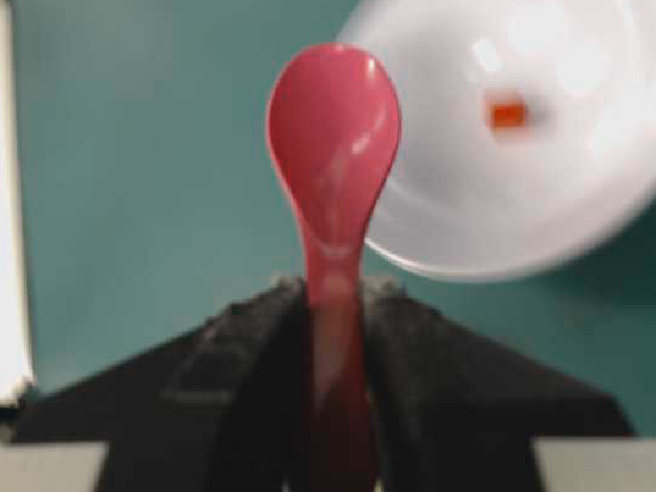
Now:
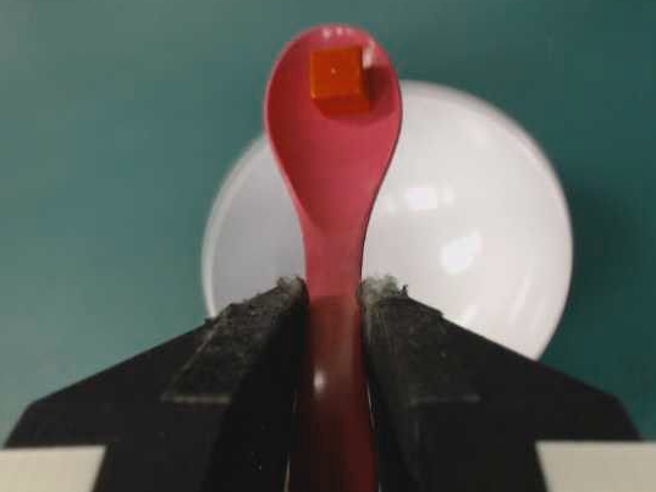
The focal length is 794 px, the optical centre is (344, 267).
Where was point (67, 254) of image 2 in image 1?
[232, 195]
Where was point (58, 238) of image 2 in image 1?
[221, 184]
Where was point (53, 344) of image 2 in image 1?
[237, 280]
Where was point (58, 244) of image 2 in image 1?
[222, 189]
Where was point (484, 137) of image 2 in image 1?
out of view
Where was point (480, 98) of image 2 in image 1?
out of view
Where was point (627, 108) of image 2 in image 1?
out of view
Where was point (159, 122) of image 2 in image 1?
[286, 48]
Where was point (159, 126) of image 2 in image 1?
[287, 51]
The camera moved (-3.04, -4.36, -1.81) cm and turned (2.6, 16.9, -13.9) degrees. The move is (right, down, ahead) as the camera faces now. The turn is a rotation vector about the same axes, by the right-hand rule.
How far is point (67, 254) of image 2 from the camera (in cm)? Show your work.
Same point in image 1: (232, 195)
Lens distortion: small
With the camera's turn undone = (232, 195) rotated by (-2.6, -16.9, 13.9) degrees = (-3, 170)
Shift in y = 170 − 254 = -84 px
Pixels from centre = 170 − 267 = -97 px
Depth = (focal length × move down − pixels from centre × move ahead) ÷ shift = (794 × (-4.36) − (-97) × (-1.81)) ÷ (-84) = (-3461.84 − 175.57) ÷ (-84) = -3637.41 ÷ (-84) = 43.3 cm
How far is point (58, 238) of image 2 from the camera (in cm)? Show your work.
Same point in image 1: (221, 184)
Lens distortion: small
With the camera's turn undone = (221, 184) rotated by (-2.6, -16.9, 13.9) degrees = (-12, 155)
Shift in y = 155 − 238 = -83 px
Pixels from centre = 155 − 267 = -112 px
Depth = (focal length × move down − pixels from centre × move ahead) ÷ shift = (794 × (-4.36) − (-112) × (-1.81)) ÷ (-83) = (-3461.84 − 202.72) ÷ (-83) = -3664.56 ÷ (-83) = 44.2 cm
